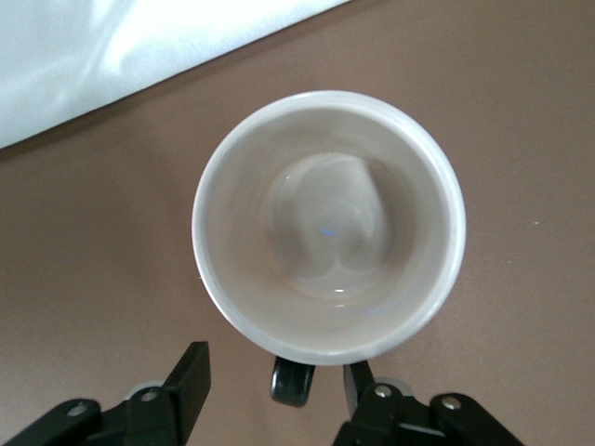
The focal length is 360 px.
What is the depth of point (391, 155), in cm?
15.1
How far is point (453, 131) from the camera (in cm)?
20.1
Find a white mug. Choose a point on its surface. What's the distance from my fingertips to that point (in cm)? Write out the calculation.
Where the fingertips would meet: pixel (276, 355), depth ≈ 16.4 cm
White mug: pixel (329, 209), depth ≈ 19.8 cm
Ahead = object depth - fingertip depth = 19.8 - 16.4 = 3.4 cm
Right of the fingertips ≈ 2.7 cm
Down from the fingertips ≈ -6.8 cm
Straight-line distance = √(ahead² + right² + down²) = √(3.4² + 2.7² + (-6.8)²) = 8.1 cm
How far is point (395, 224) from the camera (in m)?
0.188
